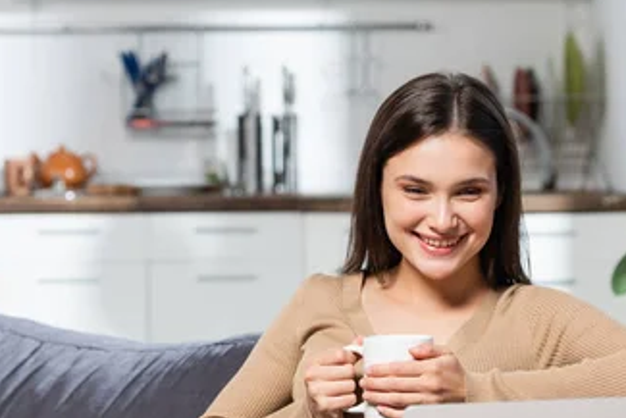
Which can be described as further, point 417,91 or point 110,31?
point 110,31

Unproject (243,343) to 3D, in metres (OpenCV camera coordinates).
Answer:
(-0.10, 0.20, 2.79)

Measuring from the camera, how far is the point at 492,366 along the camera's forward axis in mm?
2226

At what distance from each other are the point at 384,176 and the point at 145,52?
12.6 ft

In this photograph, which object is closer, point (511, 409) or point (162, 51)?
point (511, 409)

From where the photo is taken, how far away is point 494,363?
2.23 metres

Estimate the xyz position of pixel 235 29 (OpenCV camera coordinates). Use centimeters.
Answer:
(-25, -58, 608)

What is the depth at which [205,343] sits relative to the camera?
289cm

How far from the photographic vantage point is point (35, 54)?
6071 mm

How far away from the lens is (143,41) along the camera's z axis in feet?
19.9

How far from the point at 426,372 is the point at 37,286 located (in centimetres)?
359

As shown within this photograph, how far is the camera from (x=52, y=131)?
6.07 meters

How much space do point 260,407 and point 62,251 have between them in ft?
10.5

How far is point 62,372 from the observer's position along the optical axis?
119 inches

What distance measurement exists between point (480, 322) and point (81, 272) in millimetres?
3242

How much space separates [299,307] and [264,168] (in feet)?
11.6

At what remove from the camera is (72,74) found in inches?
239

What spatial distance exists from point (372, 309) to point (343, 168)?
3.75m

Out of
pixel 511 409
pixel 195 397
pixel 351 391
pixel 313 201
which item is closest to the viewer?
pixel 511 409

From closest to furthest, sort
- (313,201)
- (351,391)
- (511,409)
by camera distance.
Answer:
(511,409)
(351,391)
(313,201)

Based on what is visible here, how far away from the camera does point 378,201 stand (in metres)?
2.35

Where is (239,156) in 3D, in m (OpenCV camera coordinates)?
(-0.23, -0.16, 5.87)

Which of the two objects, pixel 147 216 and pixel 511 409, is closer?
pixel 511 409
